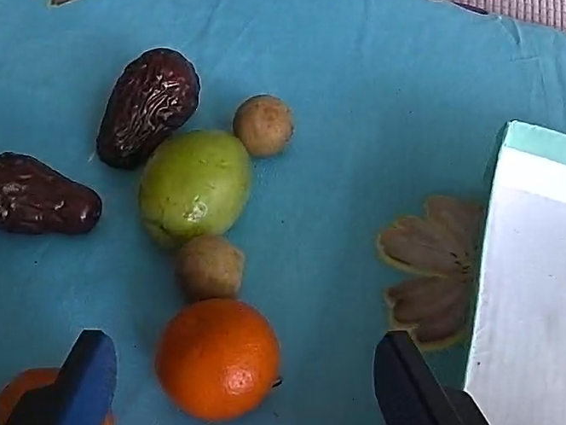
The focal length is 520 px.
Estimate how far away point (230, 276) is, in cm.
16.2
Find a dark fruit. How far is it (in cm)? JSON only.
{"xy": [155, 95], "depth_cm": 21.2}
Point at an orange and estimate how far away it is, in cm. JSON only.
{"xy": [216, 364], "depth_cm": 13.6}
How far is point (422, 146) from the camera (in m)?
0.221
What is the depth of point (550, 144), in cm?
17.8
